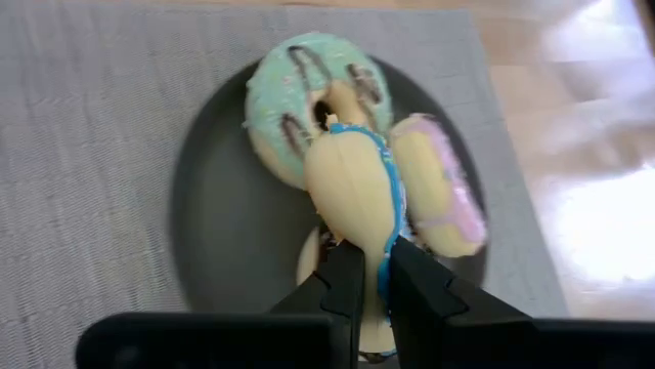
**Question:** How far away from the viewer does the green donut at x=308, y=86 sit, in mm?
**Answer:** 161 millimetres.

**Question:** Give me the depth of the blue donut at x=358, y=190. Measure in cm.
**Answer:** That's 9.4 centimetres.

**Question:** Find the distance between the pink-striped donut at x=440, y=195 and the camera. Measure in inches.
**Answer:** Looks like 6.1 inches.

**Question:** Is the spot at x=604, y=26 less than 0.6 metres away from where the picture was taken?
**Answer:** yes

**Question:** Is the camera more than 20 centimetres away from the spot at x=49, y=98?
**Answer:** no

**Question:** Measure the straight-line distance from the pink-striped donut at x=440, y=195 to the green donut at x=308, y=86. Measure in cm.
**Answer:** Around 8.1 centimetres, point to point.

